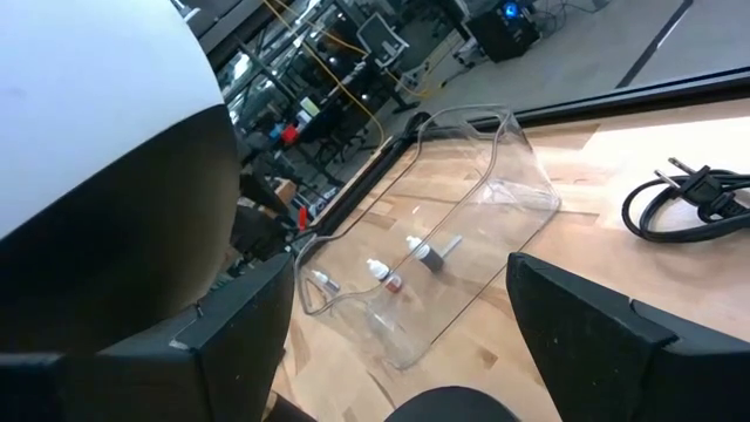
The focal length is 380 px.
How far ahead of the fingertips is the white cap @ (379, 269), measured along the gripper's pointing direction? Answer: around 29.7 cm
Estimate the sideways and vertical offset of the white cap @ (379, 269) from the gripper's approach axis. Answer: 0.5 cm to the left, 16.6 cm down
